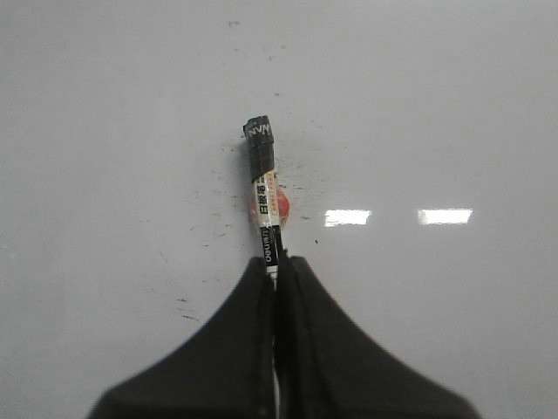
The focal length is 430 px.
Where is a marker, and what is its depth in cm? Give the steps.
Position in the image: (258, 134)
Edge pixels: (254, 199), (276, 196)
Size in the image = sqrt((276 - 254)**2 + (199 - 196)**2) = 22 px
Actual size ~ 1.5 cm
Depth = focal length * actual size / size in the image = 430 * 1.5 / 22 = 29.3 cm
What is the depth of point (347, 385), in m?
0.06
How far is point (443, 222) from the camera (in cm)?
32.3
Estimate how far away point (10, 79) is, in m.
0.35
